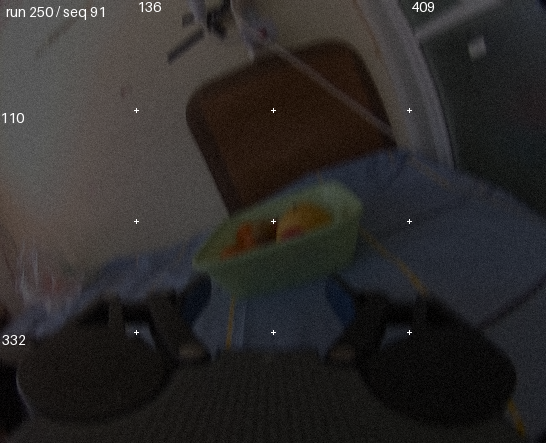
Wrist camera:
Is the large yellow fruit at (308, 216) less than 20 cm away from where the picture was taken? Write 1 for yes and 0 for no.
0
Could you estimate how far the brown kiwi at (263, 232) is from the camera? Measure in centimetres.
26.6
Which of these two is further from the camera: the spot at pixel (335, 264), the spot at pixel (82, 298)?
spot at pixel (82, 298)
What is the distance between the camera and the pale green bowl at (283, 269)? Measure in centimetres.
22.0
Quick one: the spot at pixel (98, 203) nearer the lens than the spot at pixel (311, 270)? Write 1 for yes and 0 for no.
0
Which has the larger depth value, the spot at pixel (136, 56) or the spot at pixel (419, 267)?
spot at pixel (136, 56)
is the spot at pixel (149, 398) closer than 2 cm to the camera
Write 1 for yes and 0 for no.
0
